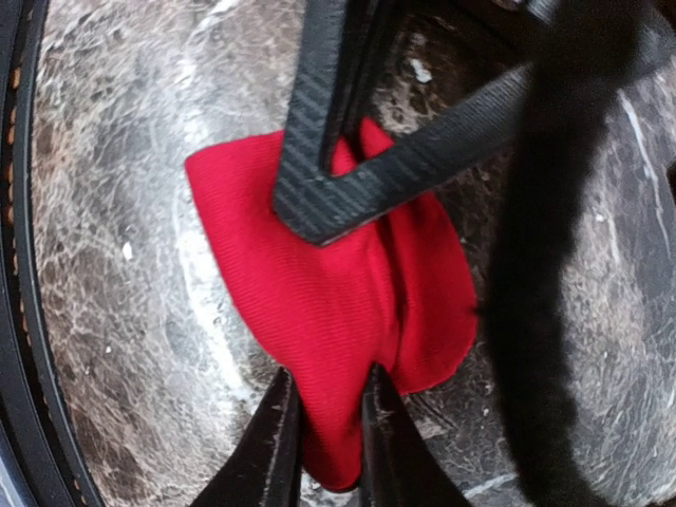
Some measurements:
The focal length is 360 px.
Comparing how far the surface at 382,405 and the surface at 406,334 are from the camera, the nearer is the surface at 382,405.
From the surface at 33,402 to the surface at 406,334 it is 14.3 cm.
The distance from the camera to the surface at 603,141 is 10.0 cm.
